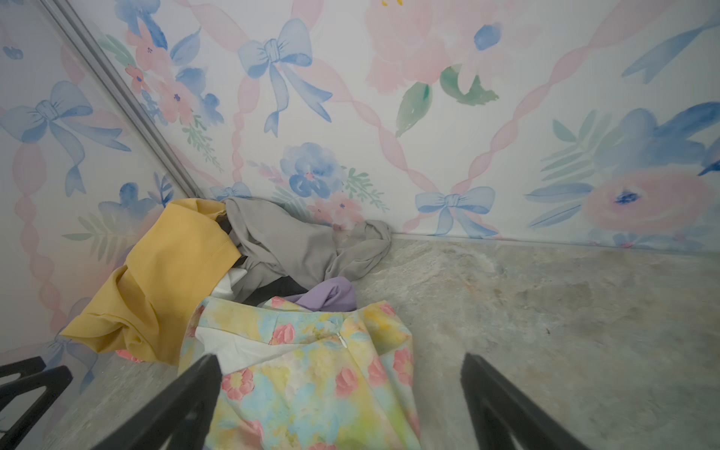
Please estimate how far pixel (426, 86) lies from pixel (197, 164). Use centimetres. 58.2 cm
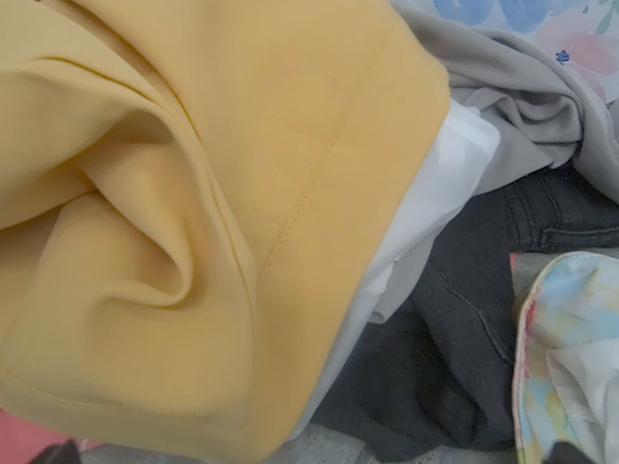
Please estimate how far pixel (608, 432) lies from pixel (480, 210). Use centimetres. 12.4 cm
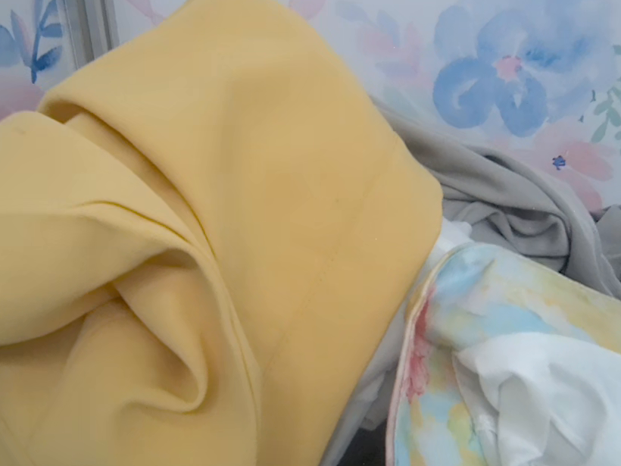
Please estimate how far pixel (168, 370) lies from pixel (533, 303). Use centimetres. 13.1 cm
